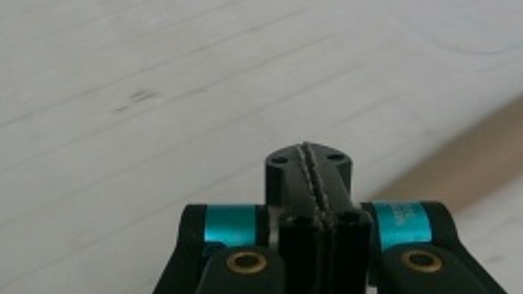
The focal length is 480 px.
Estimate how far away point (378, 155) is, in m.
0.158
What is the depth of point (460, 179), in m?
0.152
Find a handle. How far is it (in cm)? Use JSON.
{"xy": [515, 138], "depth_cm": 16.2}
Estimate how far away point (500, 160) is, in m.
0.156
